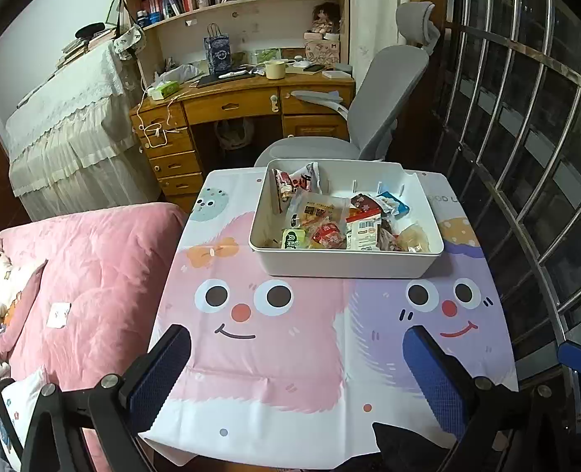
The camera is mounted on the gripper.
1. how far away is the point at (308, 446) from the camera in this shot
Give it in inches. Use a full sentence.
The point at (308, 446) has a depth from the camera of 10.4 in.
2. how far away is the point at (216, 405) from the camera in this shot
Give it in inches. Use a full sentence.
The point at (216, 405) has a depth from the camera of 12.2 in.
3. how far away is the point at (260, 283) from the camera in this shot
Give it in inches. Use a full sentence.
The point at (260, 283) has a depth from the camera of 17.6 in.
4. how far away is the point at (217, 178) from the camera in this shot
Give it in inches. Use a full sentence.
The point at (217, 178) has a depth from the camera of 26.2 in.
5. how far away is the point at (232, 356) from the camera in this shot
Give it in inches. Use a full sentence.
The point at (232, 356) has a depth from the camera of 14.3 in.
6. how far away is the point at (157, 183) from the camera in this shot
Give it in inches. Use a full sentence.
The point at (157, 183) has a depth from the camera of 61.9 in.
